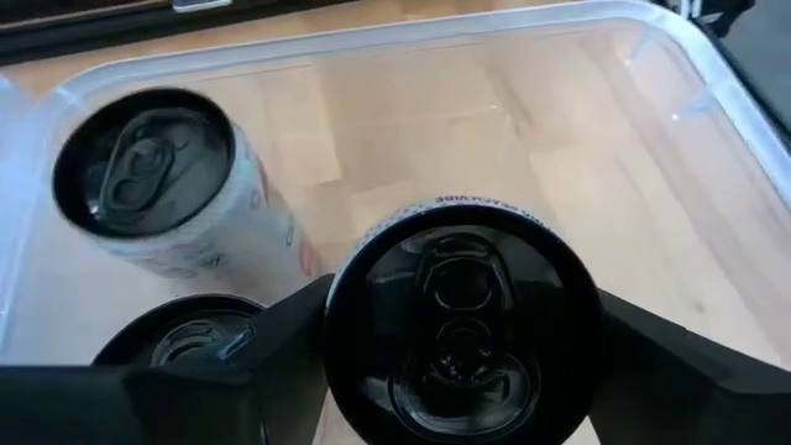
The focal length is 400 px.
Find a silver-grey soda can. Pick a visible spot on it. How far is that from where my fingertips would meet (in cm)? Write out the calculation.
Where the fingertips would meet: at (436, 296), depth ≈ 11.0 cm
Silver-grey soda can: at (163, 190), depth ≈ 12.3 cm
Ahead = object depth − fingertip depth = 12.3 − 11.0 = 1.3 cm
Right of the fingertips ≈ -8.3 cm
Down from the fingertips ≈ -3.0 cm
Straight-line distance = √(ahead² + right² + down²) = √(1.3² + (-8.3)² + (-3.0)²) = 8.9 cm
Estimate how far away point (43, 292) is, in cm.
26.2
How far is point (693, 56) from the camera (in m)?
0.349
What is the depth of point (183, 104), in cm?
13.1
